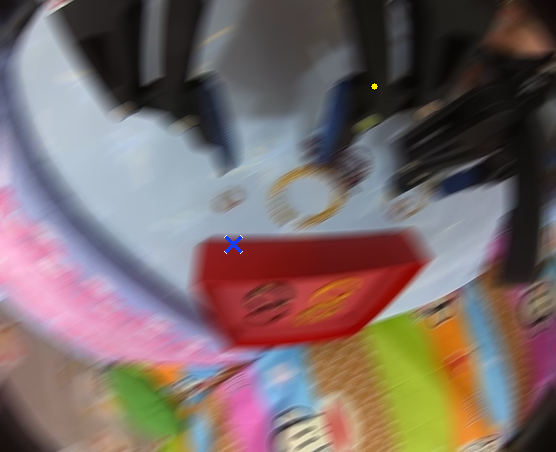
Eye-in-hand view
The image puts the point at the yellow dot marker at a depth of 2.2 inches.
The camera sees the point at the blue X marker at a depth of 7.7 inches.
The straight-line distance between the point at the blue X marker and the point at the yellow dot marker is 6.8 inches.
